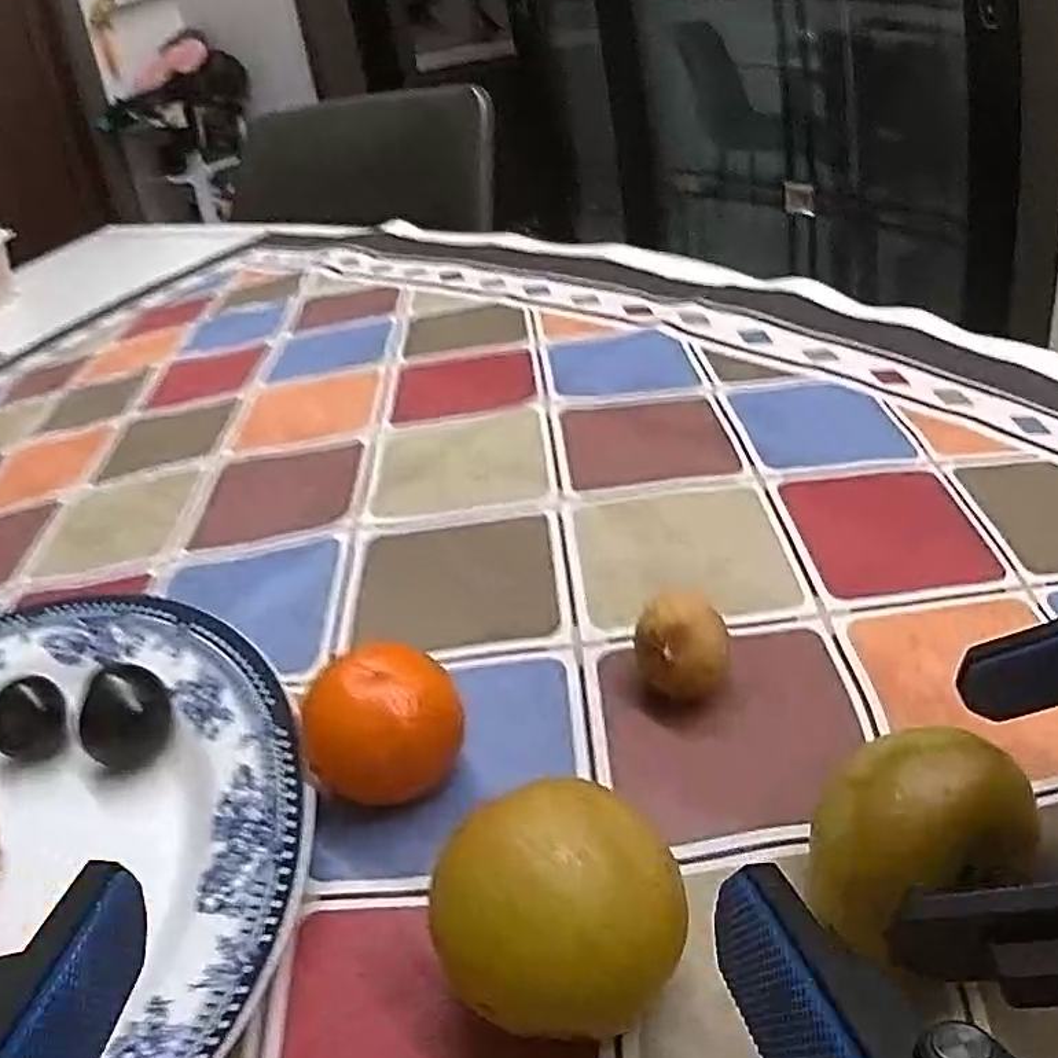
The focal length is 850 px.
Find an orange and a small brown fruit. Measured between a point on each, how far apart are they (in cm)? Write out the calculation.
Orange: at (382, 709), depth ≈ 19.4 cm
Small brown fruit: at (680, 635), depth ≈ 20.5 cm
Offset across the image ≈ 7.5 cm
Depth offset = 20.5 − 19.4 = 1.1 cm
Total distance = √(offset across the image² + depth offset²) = √(7.5² + 1.1²) = 7.6 cm
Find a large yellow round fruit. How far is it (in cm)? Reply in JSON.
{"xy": [558, 895], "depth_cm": 13.6}
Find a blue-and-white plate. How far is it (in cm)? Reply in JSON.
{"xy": [215, 827], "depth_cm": 20.4}
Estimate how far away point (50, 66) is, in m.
1.76
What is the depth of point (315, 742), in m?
0.20
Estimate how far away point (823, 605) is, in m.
0.23
